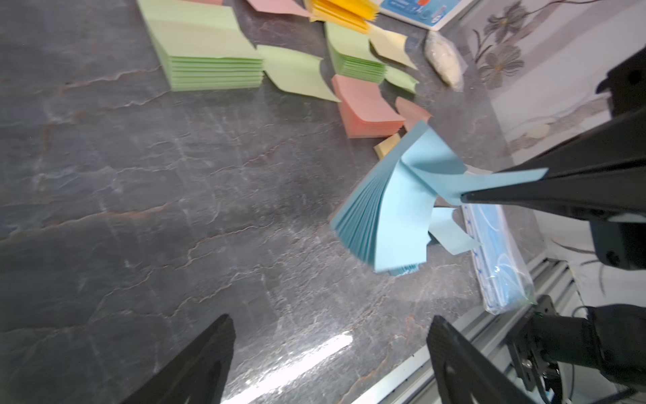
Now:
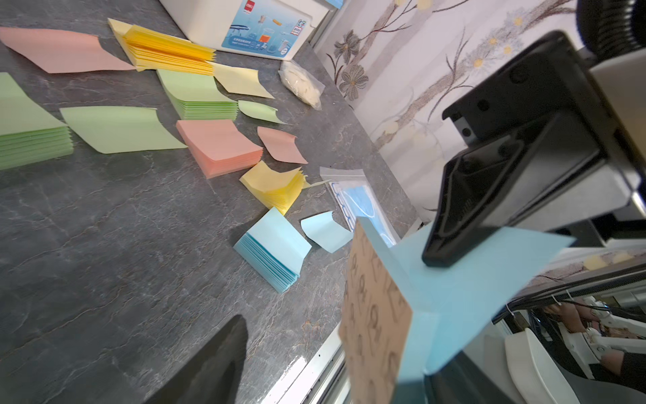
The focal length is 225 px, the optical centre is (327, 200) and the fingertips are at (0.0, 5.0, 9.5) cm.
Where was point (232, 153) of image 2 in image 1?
[377, 117]
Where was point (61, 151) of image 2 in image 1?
[253, 82]
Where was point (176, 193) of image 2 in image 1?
[322, 145]
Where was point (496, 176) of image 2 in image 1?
out of view
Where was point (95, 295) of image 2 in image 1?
[258, 216]
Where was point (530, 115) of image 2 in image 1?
out of view
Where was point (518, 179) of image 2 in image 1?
out of view
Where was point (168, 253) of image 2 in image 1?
[310, 198]
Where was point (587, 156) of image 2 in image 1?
out of view
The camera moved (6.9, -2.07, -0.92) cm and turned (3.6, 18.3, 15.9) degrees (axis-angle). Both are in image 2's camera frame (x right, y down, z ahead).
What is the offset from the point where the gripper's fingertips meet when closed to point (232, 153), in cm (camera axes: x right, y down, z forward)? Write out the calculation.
In image 1: (377, 117)
Lens distortion: small
Corrected for the turn = (377, 117) rotated by (-3.6, -18.3, -15.9) degrees = (283, 133)
Shift in x = 283 - 232 = 51 px
Pixels from centre = 283 - 327 = -44 px
Depth = (focal length * move right - pixels from centre * move ahead) / shift = (225 * 6.9 - (-44) * (-0.92)) / 51 = (1552.5 - 40.48) / 51 = 1512.02 / 51 = 29.6 cm
Right of the camera ≈ -12.5 cm
Down from the camera ≈ -5.8 cm
Offset = (right, down, depth) - fingertips = (-12.5, -5.8, 29.6) - (0.0, 5.0, 9.5) = (-12.5, -10.8, 20.1) cm
Between the fingers? no
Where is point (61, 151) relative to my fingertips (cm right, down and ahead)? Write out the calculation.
In image 1: (253, 82)
Lens distortion: small
Corrected for the turn = (253, 82) rotated by (-3.6, -18.3, -15.9) degrees = (130, 117)
Shift in x = 130 - 61 = 69 px
Pixels from centre = 130 - 327 = -197 px
Depth = (focal length * move right - pixels from centre * move ahead) / shift = (225 * 6.9 - (-197) * (-0.92)) / 69 = (1552.5 - 181.24) / 69 = 1371.26 / 69 = 19.9 cm
Right of the camera ≈ -23.6 cm
Down from the camera ≈ -4.1 cm
Offset = (right, down, depth) - fingertips = (-23.6, -4.1, 19.9) - (0.0, 5.0, 9.5) = (-23.6, -9.1, 10.4) cm
Between the fingers? no
